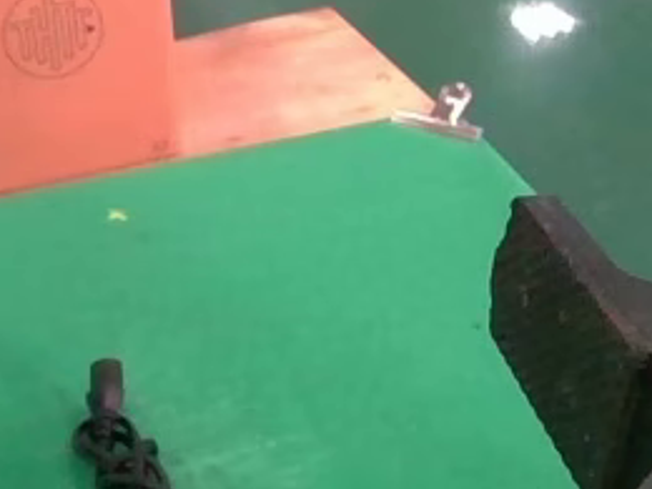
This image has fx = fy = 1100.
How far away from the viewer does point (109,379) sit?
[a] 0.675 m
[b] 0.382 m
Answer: [a] 0.675 m
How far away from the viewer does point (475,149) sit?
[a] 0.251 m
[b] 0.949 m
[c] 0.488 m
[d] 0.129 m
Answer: [b] 0.949 m
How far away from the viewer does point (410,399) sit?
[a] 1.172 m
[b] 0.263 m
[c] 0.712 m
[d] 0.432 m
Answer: [c] 0.712 m
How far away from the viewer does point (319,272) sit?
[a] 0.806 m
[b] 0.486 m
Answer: [a] 0.806 m
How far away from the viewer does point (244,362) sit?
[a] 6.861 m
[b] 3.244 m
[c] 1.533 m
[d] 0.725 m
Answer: [d] 0.725 m
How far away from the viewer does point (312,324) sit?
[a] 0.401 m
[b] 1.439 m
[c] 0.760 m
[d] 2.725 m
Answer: [c] 0.760 m
